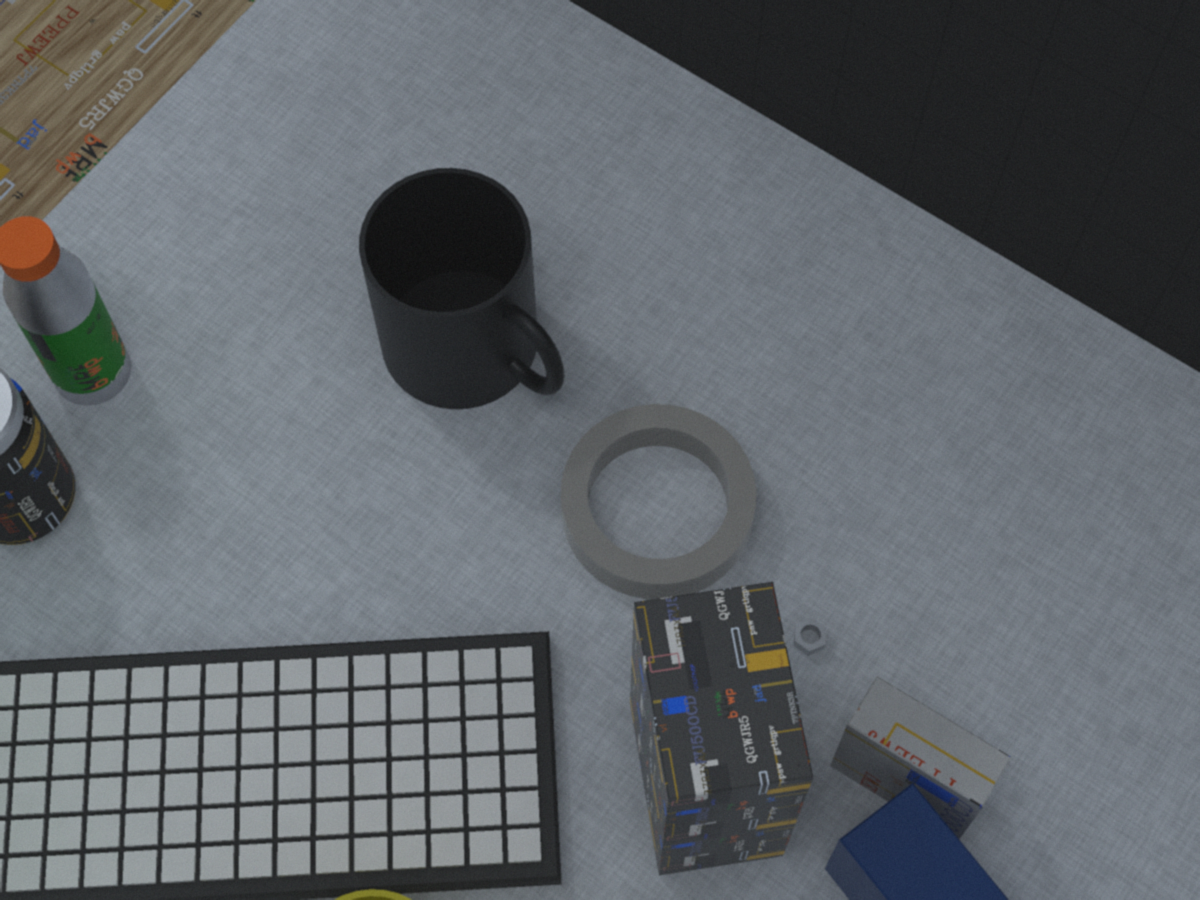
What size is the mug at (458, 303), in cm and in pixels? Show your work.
Real size ≈ 13.5 cm
Endpoints: (426, 170), (483, 404)
Size in the image = √((483 - 426)² + (404 - 170)²) = 241 px
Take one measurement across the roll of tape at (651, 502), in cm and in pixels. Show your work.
Real size ≈ 10.3 cm
Endpoints: (561, 502), (755, 502)
Size in the image = 755 - 561 = 194 px
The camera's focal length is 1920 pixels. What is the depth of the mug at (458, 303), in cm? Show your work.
Distance from the camera = focal length × real size / size in the image = 1920 × 13.5 / 241 = 107.6 cm
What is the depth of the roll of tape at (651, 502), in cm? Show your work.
Distance from the camera = focal length × real size / size in the image = 1920 × 10.3 / 194 = 101.9 cm
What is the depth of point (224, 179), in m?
1.13
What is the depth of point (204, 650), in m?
1.00
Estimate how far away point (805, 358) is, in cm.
108.4
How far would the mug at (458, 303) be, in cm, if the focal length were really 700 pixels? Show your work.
Distance from the camera = focal length × real size / size in the image = 700 × 13.5 / 241 = 39.2 cm
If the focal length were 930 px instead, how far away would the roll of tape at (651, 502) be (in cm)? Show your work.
Distance from the camera = focal length × real size / size in the image = 930 × 10.3 / 194 = 49.4 cm
